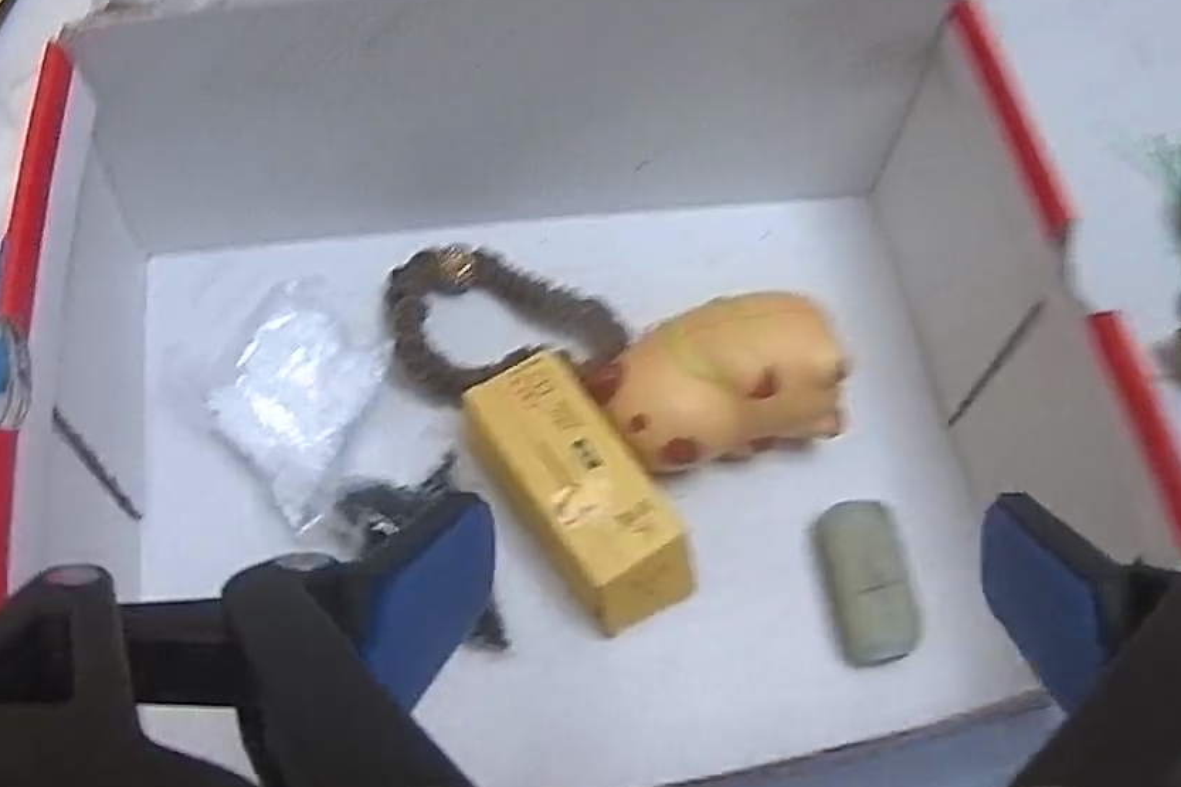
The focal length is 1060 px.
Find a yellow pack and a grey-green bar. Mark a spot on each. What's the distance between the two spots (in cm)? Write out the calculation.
Yellow pack: at (577, 485), depth ≈ 28.2 cm
Grey-green bar: at (871, 584), depth ≈ 29.8 cm
Difference across the image ≈ 8.9 cm
Depth difference = 29.8 − 28.2 = 1.6 cm
Straight-line distance = √(difference across the image² + depth difference²) = √(8.9² + 1.6²) = 9.0 cm
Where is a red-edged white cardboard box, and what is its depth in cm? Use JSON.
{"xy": [995, 95], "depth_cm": 30.2}
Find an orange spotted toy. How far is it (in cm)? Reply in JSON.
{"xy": [733, 379], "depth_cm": 29.7}
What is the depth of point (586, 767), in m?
0.266
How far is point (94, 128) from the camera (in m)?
0.271
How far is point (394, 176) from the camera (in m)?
0.329
